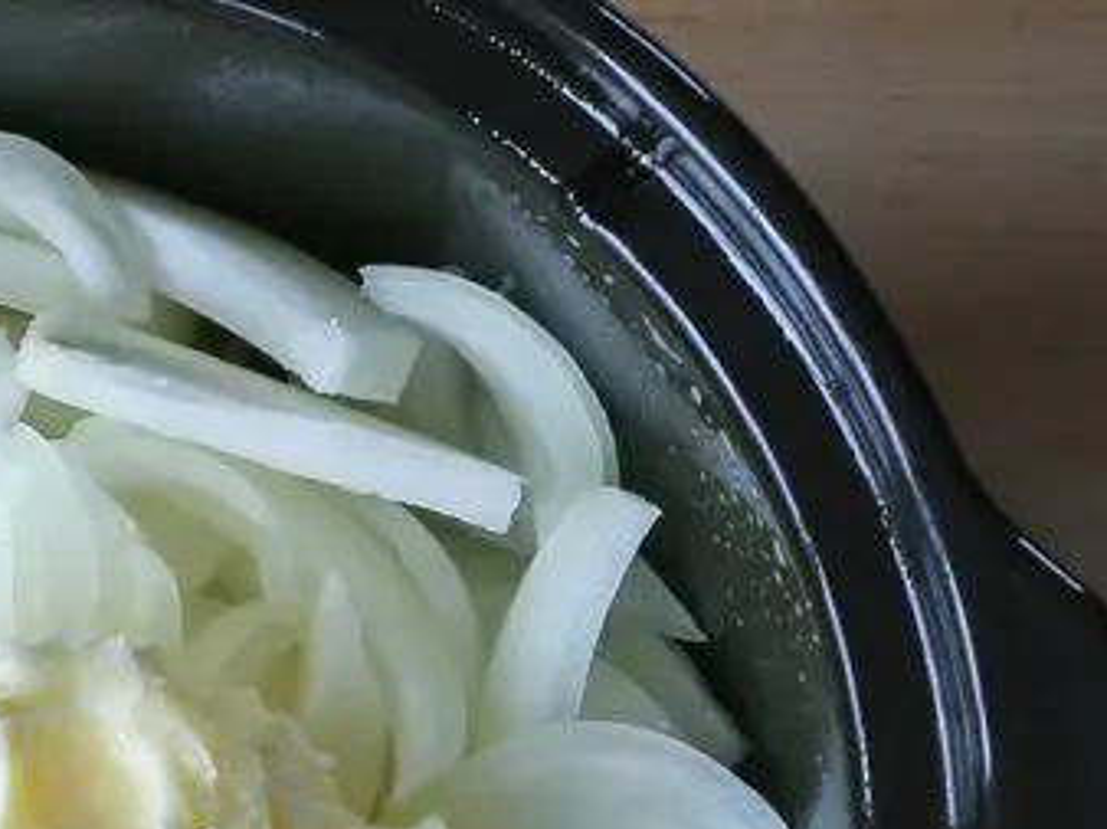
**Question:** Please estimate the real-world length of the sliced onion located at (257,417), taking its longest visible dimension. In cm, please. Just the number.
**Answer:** 7

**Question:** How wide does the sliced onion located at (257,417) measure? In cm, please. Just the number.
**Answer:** 1

